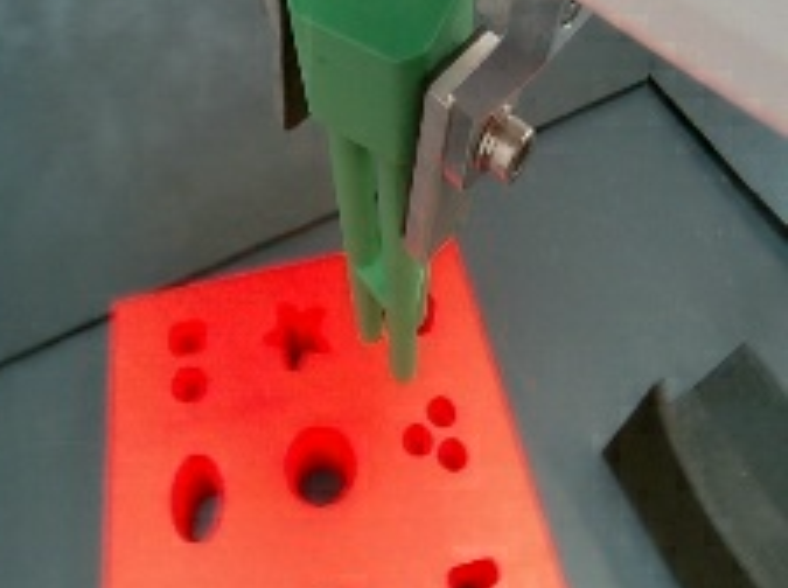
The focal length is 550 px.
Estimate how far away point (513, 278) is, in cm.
42.5
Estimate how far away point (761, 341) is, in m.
0.399
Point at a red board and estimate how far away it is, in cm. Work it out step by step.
Pixel: (383, 540)
Edges: (110, 481), (530, 481)
Apparent span = 530 - 110 = 420 px
Real span ≈ 23.3 cm
Distance = focal length * real span / apparent span = 550 * 23.3 / 420 = 30.5 cm
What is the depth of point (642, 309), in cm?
41.1
